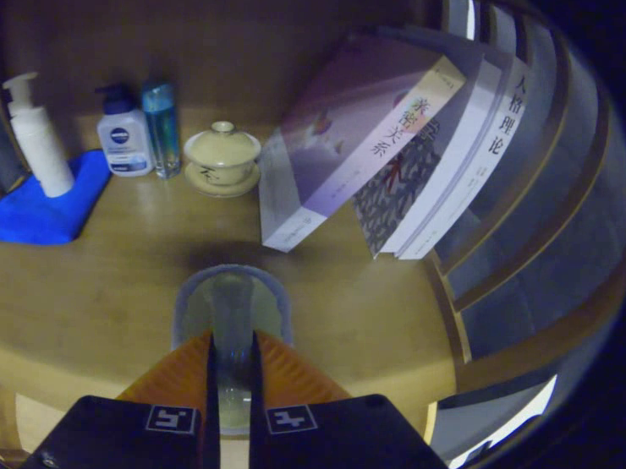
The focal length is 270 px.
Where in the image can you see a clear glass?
(232, 314)

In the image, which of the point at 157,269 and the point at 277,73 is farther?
the point at 277,73

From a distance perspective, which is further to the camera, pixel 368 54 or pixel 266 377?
pixel 368 54

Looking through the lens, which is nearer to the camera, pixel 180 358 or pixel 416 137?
pixel 180 358

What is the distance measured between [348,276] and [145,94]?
0.928ft

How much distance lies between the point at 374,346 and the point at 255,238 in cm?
16.1

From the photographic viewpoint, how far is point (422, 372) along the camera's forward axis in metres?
0.203

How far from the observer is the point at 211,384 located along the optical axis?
88 mm

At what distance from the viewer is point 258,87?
0.252 meters

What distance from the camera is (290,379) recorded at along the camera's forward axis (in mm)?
98

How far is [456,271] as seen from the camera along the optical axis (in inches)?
10.03

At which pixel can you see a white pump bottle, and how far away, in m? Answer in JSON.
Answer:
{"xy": [40, 136], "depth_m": 0.151}

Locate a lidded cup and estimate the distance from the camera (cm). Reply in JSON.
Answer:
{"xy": [222, 158], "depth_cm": 24.2}

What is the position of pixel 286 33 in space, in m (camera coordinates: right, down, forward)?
(-0.007, -0.231, 0.201)

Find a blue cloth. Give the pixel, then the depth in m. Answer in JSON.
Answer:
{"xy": [48, 204], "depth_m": 0.189}

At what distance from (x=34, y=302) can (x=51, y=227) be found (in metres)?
0.094

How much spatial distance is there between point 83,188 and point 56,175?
41mm

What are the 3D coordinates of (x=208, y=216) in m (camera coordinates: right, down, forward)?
(-0.106, -0.021, 0.263)

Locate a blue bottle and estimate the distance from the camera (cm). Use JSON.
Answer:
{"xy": [161, 126], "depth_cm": 22.9}

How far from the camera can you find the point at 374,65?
172 mm

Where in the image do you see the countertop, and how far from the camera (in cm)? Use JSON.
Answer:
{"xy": [95, 297], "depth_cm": 16.9}

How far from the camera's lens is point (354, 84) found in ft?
0.621

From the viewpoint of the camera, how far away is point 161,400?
0.068m
